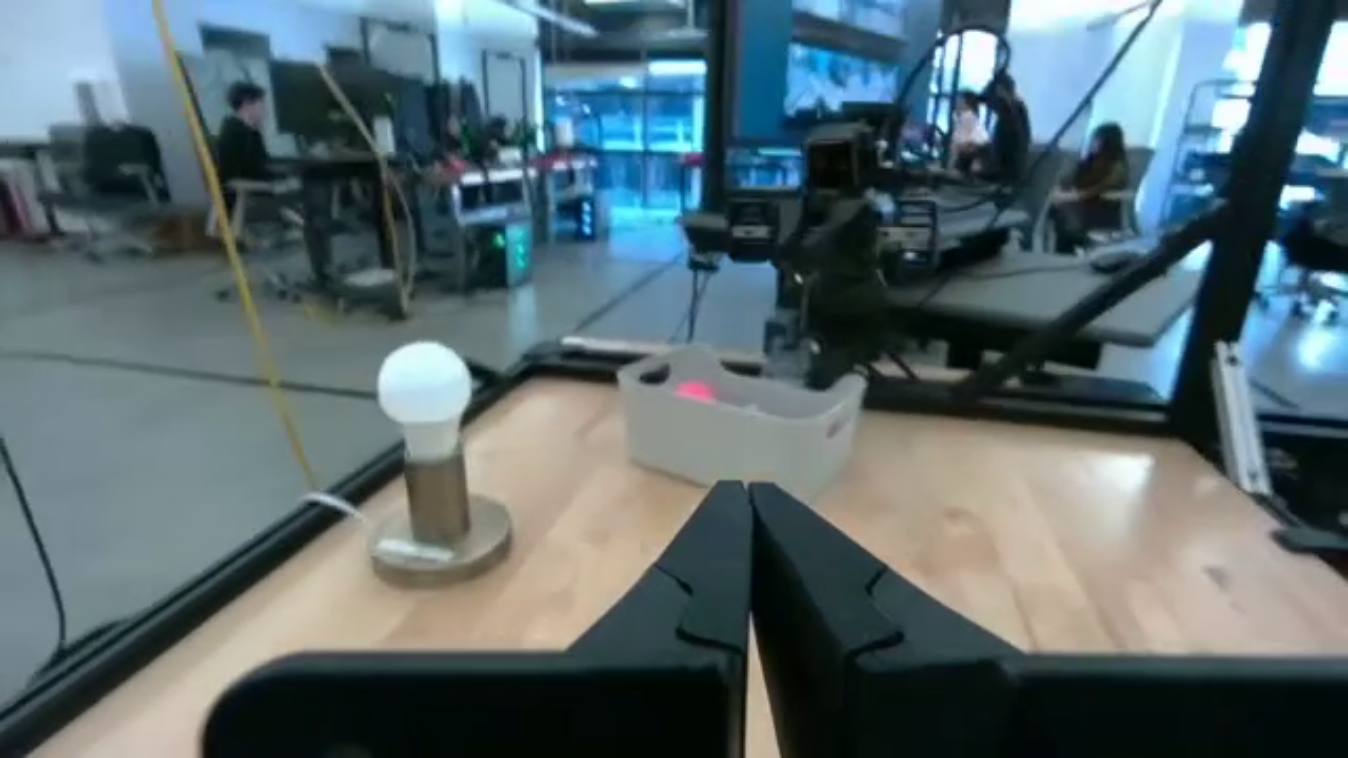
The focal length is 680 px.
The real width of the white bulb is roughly five centimetres.
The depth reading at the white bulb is forty-three centimetres.
